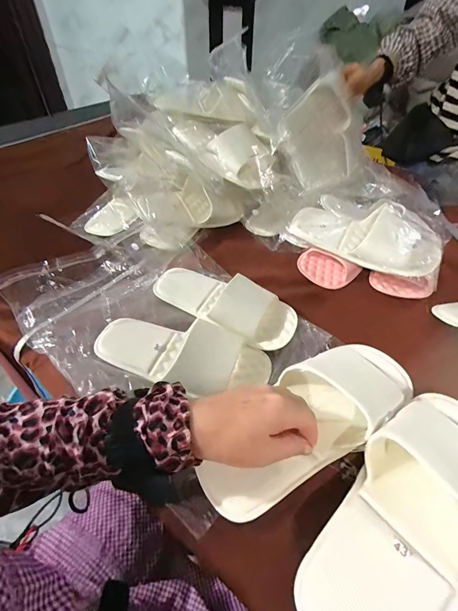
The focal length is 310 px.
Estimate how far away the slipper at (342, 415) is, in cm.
33.9
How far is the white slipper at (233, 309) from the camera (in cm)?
45.4
